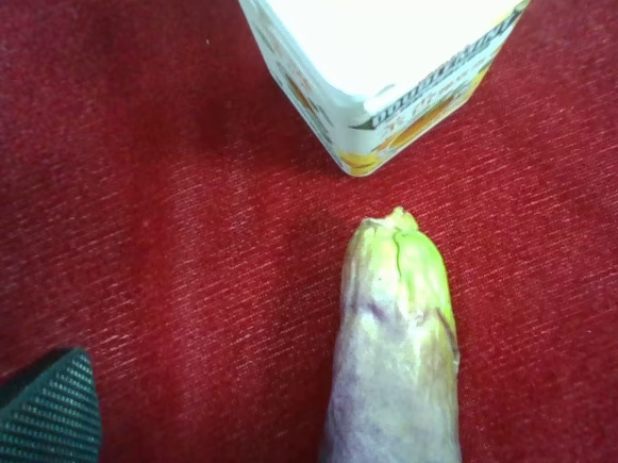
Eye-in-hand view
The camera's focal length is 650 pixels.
Does the hand's line of travel pass the eggplant at pixel (390, 427) at a distance of 1.2 inches or less?
Yes
How far is the fingertip position from the small carton at pixel (374, 58) in inches?
Estimated at 2.3 inches.
How far does the eggplant at pixel (390, 427) lie from the point of view of this shot in inches?
Roughly 5.3 inches from the viewpoint.
